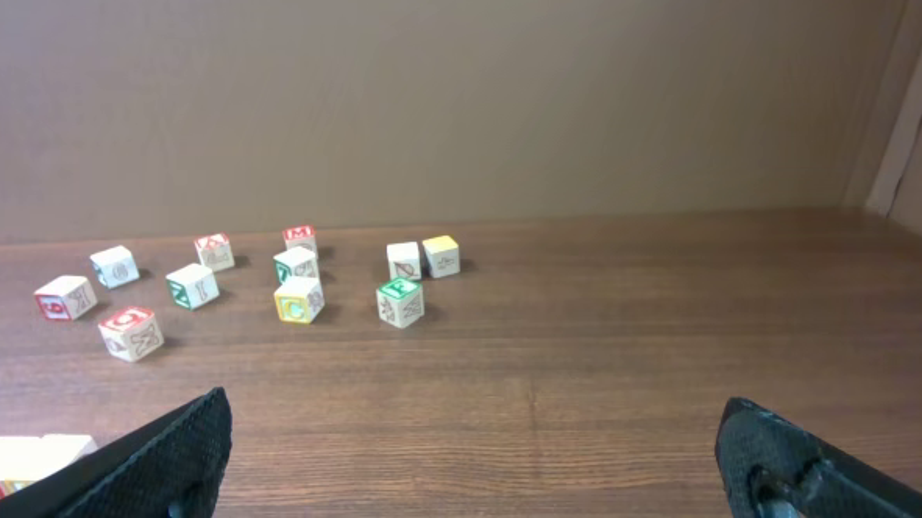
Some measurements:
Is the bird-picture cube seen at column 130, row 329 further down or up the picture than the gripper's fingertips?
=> up
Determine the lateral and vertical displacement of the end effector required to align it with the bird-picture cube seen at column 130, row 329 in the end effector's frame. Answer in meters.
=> 0.276 m to the left and 0.163 m down
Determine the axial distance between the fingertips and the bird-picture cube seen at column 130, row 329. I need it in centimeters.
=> 25.9 cm
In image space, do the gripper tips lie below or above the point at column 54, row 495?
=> above
